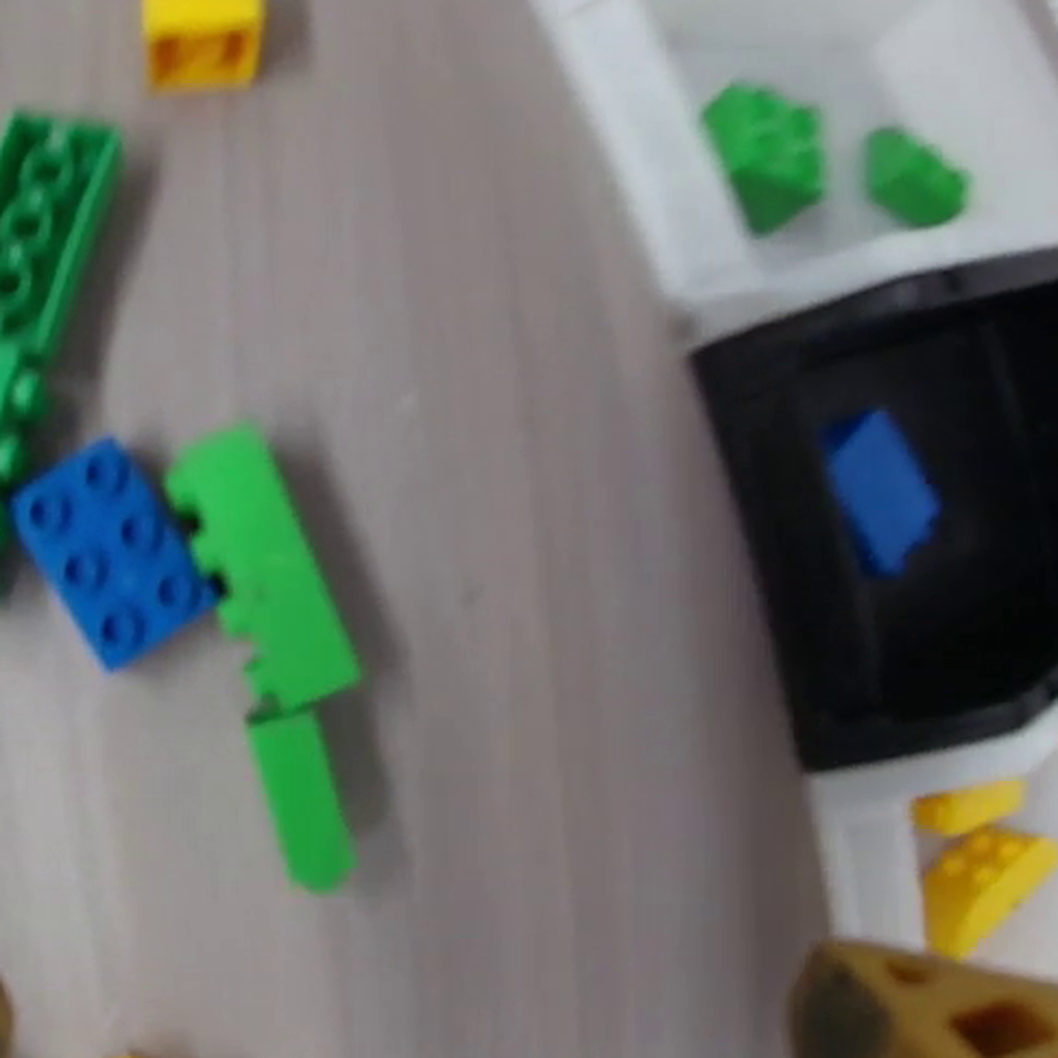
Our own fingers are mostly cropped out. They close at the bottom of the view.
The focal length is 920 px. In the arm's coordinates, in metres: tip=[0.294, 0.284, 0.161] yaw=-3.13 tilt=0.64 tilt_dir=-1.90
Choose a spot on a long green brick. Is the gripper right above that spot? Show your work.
Long green brick: at (273, 568)
Where the gripper would land: (303, 841)
Error right in the image ≈ -0.007 m
Error up in the image ≈ 0.062 m
Image right, in the arm's axes = (cos(yaw), sin(yaw)) = (cos(-3.13), sin(-3.13)) = (-1.000, -0.012)
Image up, in the arm's axes = (-sin(yaw), cos(yaw)) = (0.012, -1.000)
Move = error right × image right + error up × image up = -0.007 × (-1.000, -0.012) + 0.062 × (0.012, -1.000) = (0.008, -0.062) m
Target = tip + move = (0.294, 0.284) + (0.008, -0.062) = (0.302, 0.222) m
Distance to move = √(0.008² + (-0.062)²) = 0.063 m
Lined up (within 0.02 m)? 0.063 ≥ 0.02, so no
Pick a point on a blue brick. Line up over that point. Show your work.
Blue brick: at (110, 548)
Where the gripper would land: (303, 841)
Error right in the image ≈ -0.045 m
Error up in the image ≈ 0.068 m
Image right, in the arm's axes = (cos(yaw), sin(yaw)) = (cos(-3.13), sin(-3.13)) = (-1.000, -0.012)
Image up, in the arm's axes = (-sin(yaw), cos(yaw)) = (0.012, -1.000)
Move = error right × image right + error up × image up = -0.045 × (-1.000, -0.012) + 0.068 × (0.012, -1.000) = (0.046, -0.067) m
Target = tip + move = (0.294, 0.284) + (0.046, -0.067) = (0.340, 0.217) m
Distance to move = √(0.046² + (-0.067)²) = 0.081 m
Lined up to begin with (within 0.02 m)? 0.081 ≥ 0.02, so no
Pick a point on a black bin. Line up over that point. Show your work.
Black bin: at (945, 289)
Where the gripper would land: (303, 841)
Error right in the image ≈ 0.154 m
Error up in the image ≈ 0.130 m
Image right, in the arm's axes = (cos(yaw), sin(yaw)) = (cos(-3.13), sin(-3.13)) = (-1.000, -0.012)
Image up, in the arm's axes = (-sin(yaw), cos(yaw)) = (0.012, -1.000)
Move = error right × image right + error up × image up = 0.154 × (-1.000, -0.012) + 0.130 × (0.012, -1.000) = (-0.152, -0.132) m
Target = tip + move = (0.294, 0.284) + (-0.152, -0.132) = (0.142, 0.152) m
Distance to move = √((-0.152)² + (-0.132)²) = 0.201 m
Lined up to begin with (within 0.02 m)? 0.201 ≥ 0.02, so no
